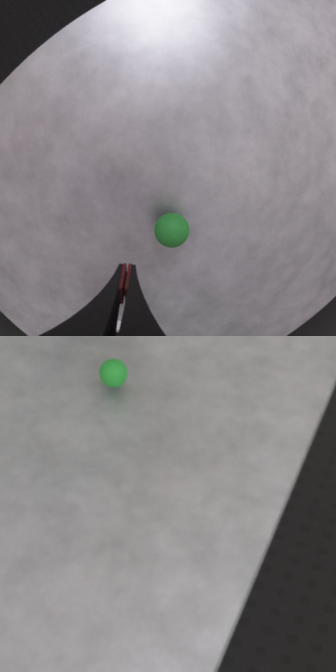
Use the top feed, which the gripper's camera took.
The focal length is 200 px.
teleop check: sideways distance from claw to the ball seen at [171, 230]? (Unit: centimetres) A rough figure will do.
right: 4 centimetres

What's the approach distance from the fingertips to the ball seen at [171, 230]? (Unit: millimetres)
113 millimetres

